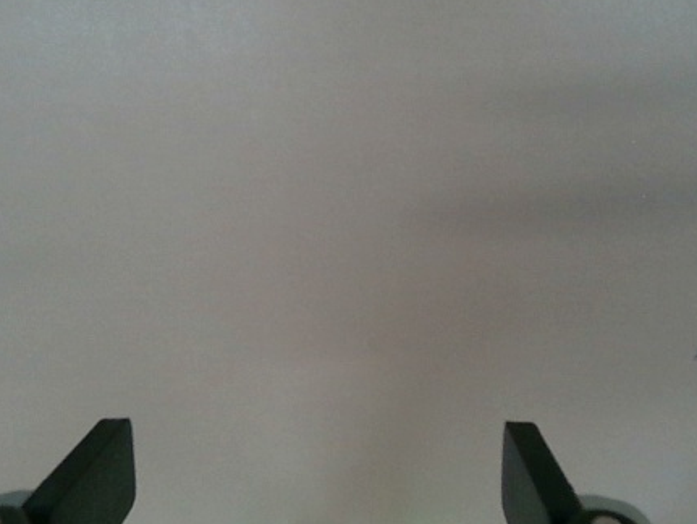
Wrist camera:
Compute the depth of the spot at 587,519 in camera coordinates. I need it in centimetres. Number only.
=> 11.0
Please report the distance between the lens and the spot at 71,75. I need it in centimetres. Number only.
=> 54.9
Measure the spot at 531,186 to the spot at 71,75, straight line. I need it in centimetres. Number only.
=> 42.6
In this picture, how far from the camera is the spot at 367,343 in centimetres? Number only.
=> 63.0
Where along the depth axis is the spot at 429,502, counting from the camera in centimetres? Number only.
=> 69.2
